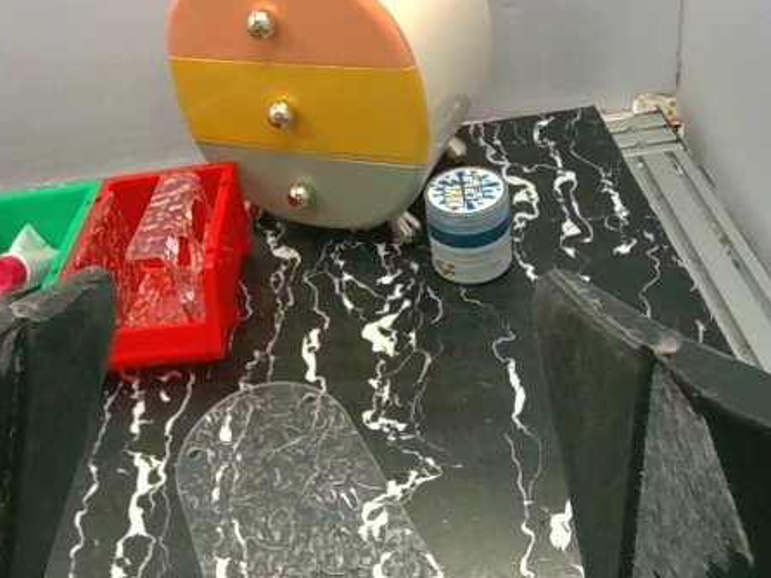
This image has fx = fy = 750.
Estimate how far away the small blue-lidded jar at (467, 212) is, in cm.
58.2
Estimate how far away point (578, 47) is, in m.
0.759
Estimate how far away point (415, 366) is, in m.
0.531
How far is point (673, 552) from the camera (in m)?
0.087
